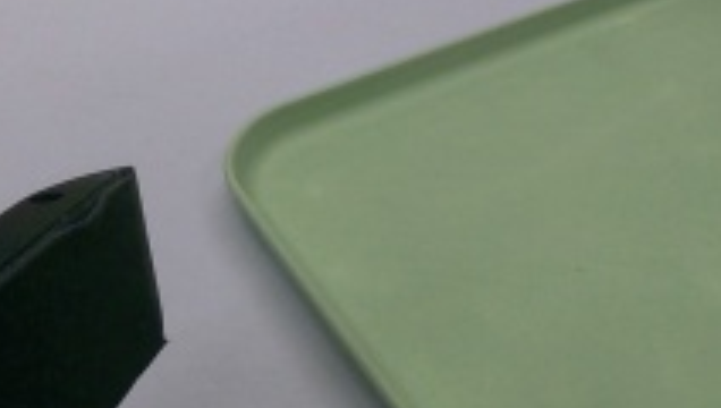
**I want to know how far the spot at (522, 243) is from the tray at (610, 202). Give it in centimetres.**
4 cm.

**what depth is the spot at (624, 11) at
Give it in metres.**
0.33 m.

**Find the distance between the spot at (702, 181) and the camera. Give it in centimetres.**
24 cm.

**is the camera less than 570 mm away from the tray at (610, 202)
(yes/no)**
Yes.

